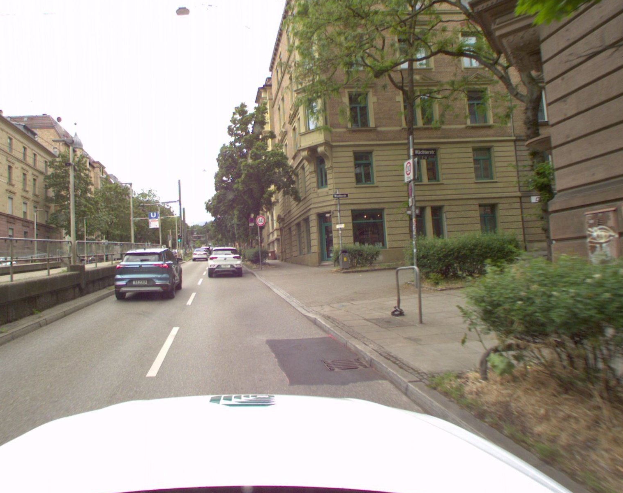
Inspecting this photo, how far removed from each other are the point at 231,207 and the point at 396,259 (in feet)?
37.4

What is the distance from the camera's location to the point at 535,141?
8.27 meters

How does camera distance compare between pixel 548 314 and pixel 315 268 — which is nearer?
pixel 548 314

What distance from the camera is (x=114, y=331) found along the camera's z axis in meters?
6.80

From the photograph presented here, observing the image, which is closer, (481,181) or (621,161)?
(621,161)

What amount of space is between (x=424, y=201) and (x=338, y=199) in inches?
197

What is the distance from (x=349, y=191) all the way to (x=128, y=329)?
59.5 ft

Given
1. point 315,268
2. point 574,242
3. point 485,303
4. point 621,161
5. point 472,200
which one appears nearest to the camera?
point 485,303

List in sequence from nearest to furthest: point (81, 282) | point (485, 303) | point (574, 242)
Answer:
point (485, 303) < point (574, 242) < point (81, 282)

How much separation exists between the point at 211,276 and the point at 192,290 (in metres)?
5.76

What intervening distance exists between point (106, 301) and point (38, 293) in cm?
297

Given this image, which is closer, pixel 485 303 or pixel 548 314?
pixel 548 314

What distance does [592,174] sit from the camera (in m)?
6.97

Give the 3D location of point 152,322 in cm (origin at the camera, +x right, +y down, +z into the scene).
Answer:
(-330, 155, 773)

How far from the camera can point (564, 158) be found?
7.42 metres

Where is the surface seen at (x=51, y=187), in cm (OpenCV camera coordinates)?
(-3308, -746, 4527)

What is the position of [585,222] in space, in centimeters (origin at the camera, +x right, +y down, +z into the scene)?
(403, -36, 698)

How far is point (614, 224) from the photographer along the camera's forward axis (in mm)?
6513

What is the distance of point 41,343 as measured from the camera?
5792mm

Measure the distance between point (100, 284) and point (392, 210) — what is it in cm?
1668

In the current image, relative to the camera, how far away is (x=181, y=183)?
168 feet

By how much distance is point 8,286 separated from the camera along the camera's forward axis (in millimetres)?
6684

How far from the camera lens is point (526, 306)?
3228mm
